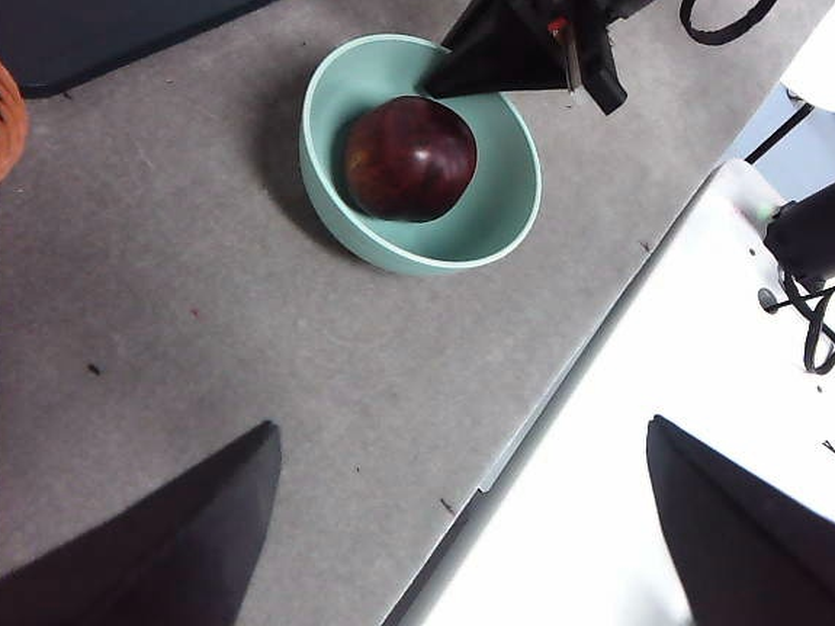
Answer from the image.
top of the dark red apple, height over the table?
6.3 cm.
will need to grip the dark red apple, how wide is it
6.0 cm.
